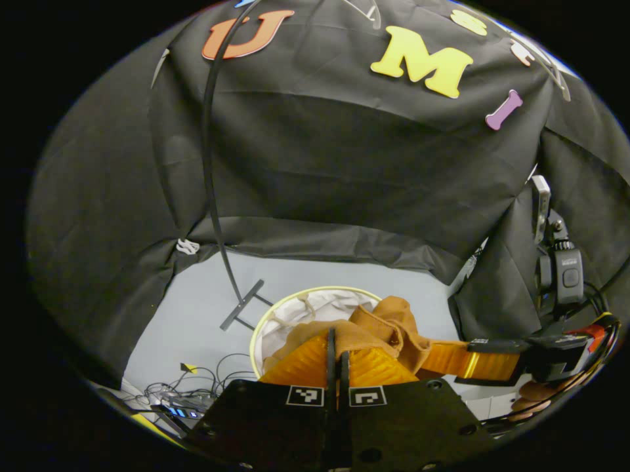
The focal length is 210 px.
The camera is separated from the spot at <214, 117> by 0.530 meters.
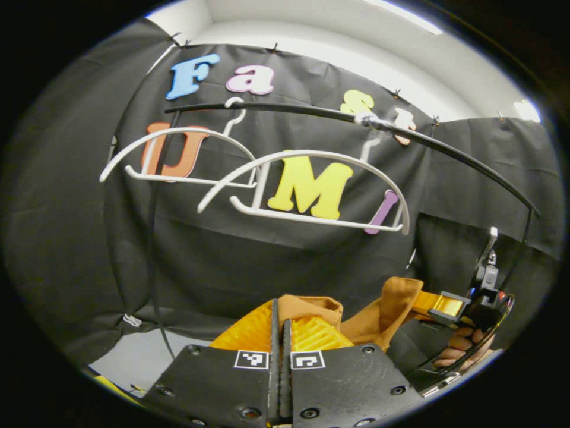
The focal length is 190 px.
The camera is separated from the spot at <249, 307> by 0.837 meters.
